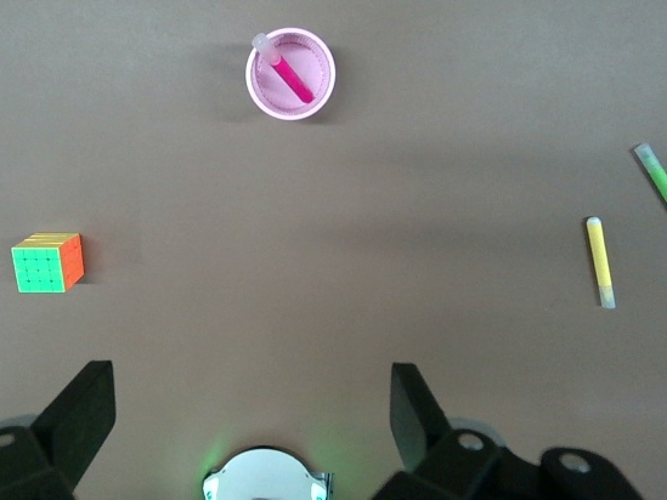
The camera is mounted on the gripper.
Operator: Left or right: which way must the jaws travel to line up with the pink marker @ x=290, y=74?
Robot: right
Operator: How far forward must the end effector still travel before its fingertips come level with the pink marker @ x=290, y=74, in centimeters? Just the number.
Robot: 35.7
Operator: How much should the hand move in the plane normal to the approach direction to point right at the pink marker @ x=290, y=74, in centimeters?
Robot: 1.9 to the right and 18.1 up
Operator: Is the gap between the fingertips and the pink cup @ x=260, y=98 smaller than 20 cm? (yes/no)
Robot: no
